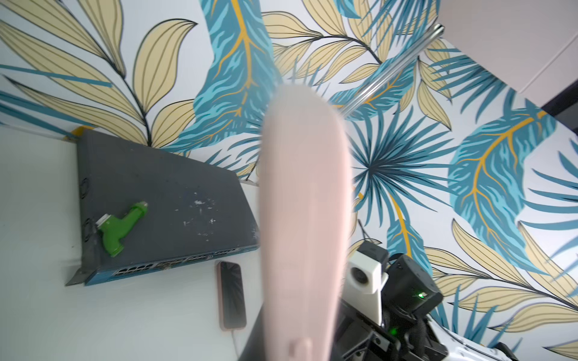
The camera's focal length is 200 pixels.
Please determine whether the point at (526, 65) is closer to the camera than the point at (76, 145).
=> No.
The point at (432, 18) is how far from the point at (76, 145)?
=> 112.4cm.
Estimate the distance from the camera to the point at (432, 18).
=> 73.0cm.
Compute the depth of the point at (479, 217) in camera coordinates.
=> 63.4cm.
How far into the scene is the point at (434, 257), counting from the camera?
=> 67.6cm.
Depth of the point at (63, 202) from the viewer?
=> 35.3cm.
